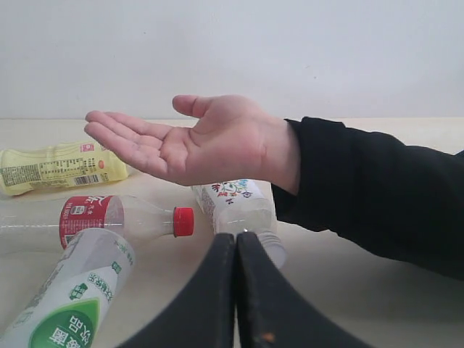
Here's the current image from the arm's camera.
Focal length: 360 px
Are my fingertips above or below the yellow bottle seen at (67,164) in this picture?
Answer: The fingertips appear below the yellow bottle seen at (67,164) in the picture.
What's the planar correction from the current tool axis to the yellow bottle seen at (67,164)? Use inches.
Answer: To center the yellow bottle seen at (67,164) on the tool axis, the gripper moves 8.4 inches left and 3.8 inches down.
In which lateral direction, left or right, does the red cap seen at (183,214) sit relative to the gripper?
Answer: The side of the gripper that the red cap seen at (183,214) is on is the left.
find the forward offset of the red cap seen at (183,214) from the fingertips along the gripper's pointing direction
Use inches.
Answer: In the gripper's forward direction, the gap from the tips to the red cap seen at (183,214) measures 8.6 inches.
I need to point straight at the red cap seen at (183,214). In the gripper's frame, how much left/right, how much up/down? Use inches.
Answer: To center the red cap seen at (183,214) on the tool axis, the gripper moves 1.9 inches left and 4.1 inches down.
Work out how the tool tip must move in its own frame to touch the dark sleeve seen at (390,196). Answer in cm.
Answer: The fingertips will meet the dark sleeve seen at (390,196) after a gripper-frame move of 10.7 centimeters right, 3.4 centimeters down and 11.6 centimeters forward.
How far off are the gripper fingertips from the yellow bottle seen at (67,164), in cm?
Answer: The yellow bottle seen at (67,164) lies roughly 41.4 centimeters from the fingertips.
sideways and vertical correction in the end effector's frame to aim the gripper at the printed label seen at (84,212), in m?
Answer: Aligning the claw with the printed label seen at (84,212) in the tool frame takes 0.141 meters left and 0.096 meters down.
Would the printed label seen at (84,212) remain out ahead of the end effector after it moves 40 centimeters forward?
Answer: no
